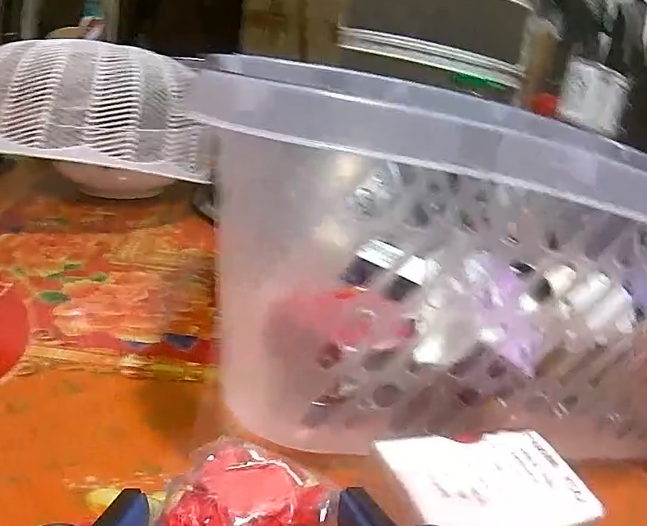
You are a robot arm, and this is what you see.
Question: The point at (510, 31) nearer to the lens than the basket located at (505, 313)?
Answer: nope

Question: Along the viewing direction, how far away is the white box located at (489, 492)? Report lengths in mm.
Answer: 169 mm

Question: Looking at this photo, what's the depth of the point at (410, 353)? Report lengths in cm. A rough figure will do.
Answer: 19 cm

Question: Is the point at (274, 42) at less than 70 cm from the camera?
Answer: nope

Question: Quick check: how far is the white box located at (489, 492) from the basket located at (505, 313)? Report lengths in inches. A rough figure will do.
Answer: 2 in

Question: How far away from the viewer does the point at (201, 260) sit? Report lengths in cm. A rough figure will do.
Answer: 37 cm

